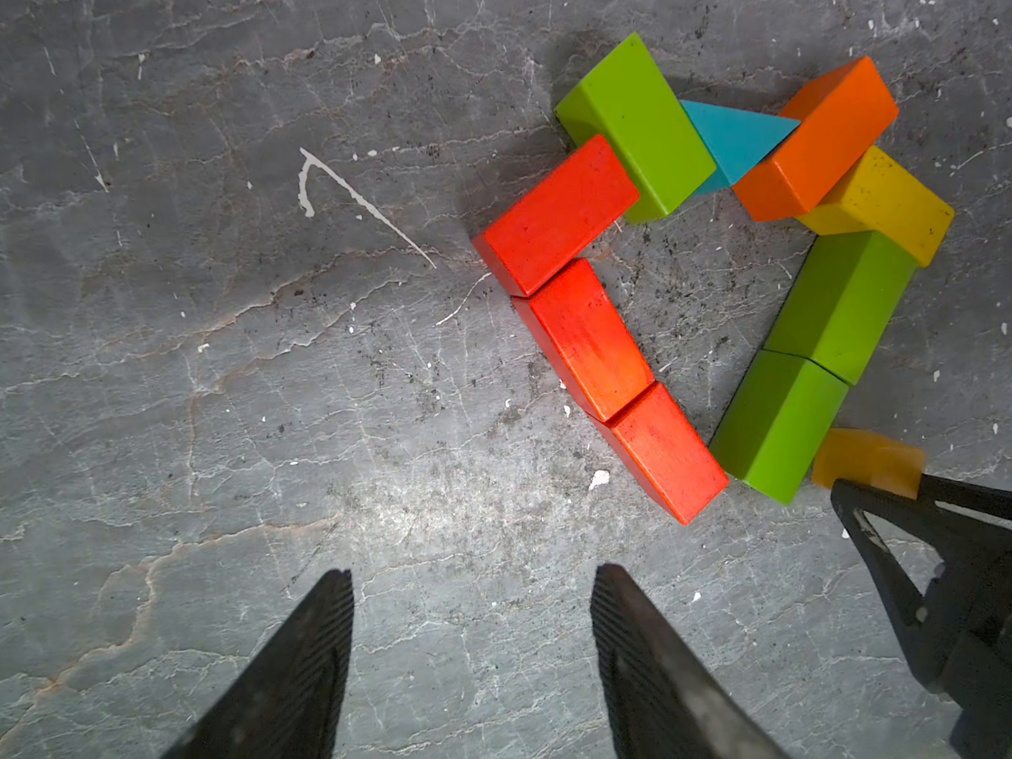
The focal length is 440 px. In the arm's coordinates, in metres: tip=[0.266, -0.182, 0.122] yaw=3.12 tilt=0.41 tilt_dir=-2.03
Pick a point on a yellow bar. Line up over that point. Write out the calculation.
Yellow bar: at (885, 204)
Spot straight below the gripper: (430, 445)
Gap right in the picture ≈ 0.200 m
Gap up in the picture ≈ 0.101 m
Picture right, in the arm's axes = (cos(yaw), sin(yaw)) = (cos(3.12), sin(3.12)) = (-1.000, 0.022)
Picture up, in the arm's axes = (-sin(yaw), cos(yaw)) = (-0.022, -1.000)
Move = gap right · picture right + gap up · picture up = 0.200 · (-1.000, 0.022) + 0.101 · (-0.022, -1.000) = (-0.202, -0.097) m
Goal = tip + move = (0.266, -0.182) + (-0.202, -0.097) = (0.064, -0.279) m
Length of the move = √((-0.202)² + (-0.097)²) = 0.224 m
Lined up before moving (within 0.02 m)? 0.224 ≥ 0.02, so no
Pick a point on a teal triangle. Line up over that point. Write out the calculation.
Teal triangle: at (729, 142)
Spot straight below the gripper: (430, 445)
Gap right in the picture ≈ 0.119 m
Gap up in the picture ≈ 0.122 m
Picture right, in the arm's axes = (cos(yaw), sin(yaw)) = (cos(3.12), sin(3.12)) = (-1.000, 0.022)
Picture up, in the arm's axes = (-sin(yaw), cos(yaw)) = (-0.022, -1.000)
Move = gap right · picture right + gap up · picture up = 0.119 · (-1.000, 0.022) + 0.122 · (-0.022, -1.000) = (-0.122, -0.119) m
Goal = tip + move = (0.266, -0.182) + (-0.122, -0.119) = (0.144, -0.301) m
Length of the move = √((-0.122)² + (-0.119)²) = 0.170 m
Lined up before moving (within 0.02 m)? 0.170 ≥ 0.02, so no
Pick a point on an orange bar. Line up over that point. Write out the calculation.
Orange bar: at (818, 136)
Spot straight below the gripper: (430, 445)
Gap right in the picture ≈ 0.160 m
Gap up in the picture ≈ 0.125 m
Picture right, in the arm's axes = (cos(yaw), sin(yaw)) = (cos(3.12), sin(3.12)) = (-1.000, 0.022)
Picture up, in the arm's axes = (-sin(yaw), cos(yaw)) = (-0.022, -1.000)
Move = gap right · picture right + gap up · picture up = 0.160 · (-1.000, 0.022) + 0.125 · (-0.022, -1.000) = (-0.163, -0.121) m
Goal = tip + move = (0.266, -0.182) + (-0.163, -0.121) = (0.103, -0.303) m
Length of the move = √((-0.163)² + (-0.121)²) = 0.203 m
Lined up before moving (within 0.02 m)? 0.203 ≥ 0.02, so no
